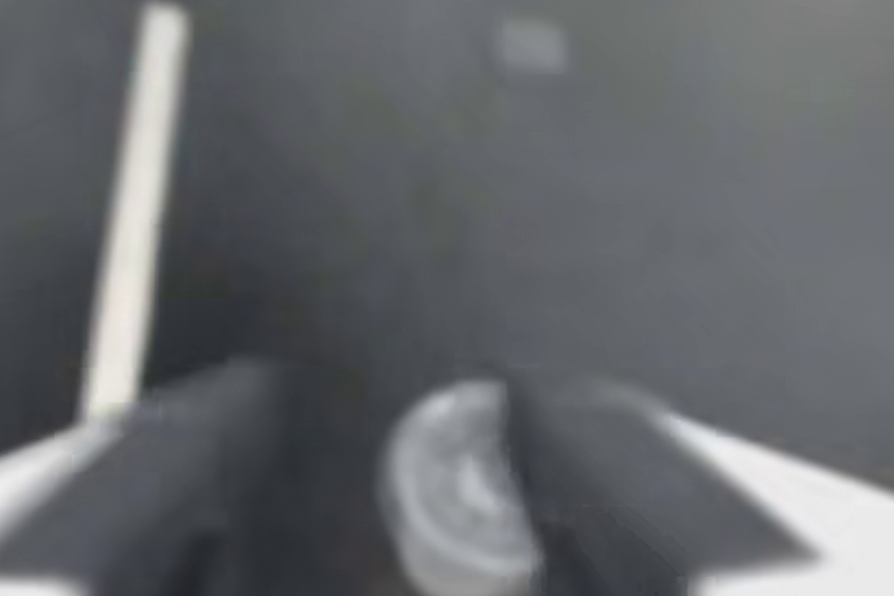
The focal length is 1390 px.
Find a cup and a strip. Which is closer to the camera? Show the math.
Cup: pixel (460, 492), depth ≈ 27.4 cm
Strip: pixel (133, 212), depth ≈ 32.0 cm
Comparison: 27.4 < 32.0
Closer: cup
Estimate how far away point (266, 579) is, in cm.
27.8
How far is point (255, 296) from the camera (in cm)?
31.4
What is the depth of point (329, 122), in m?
0.35
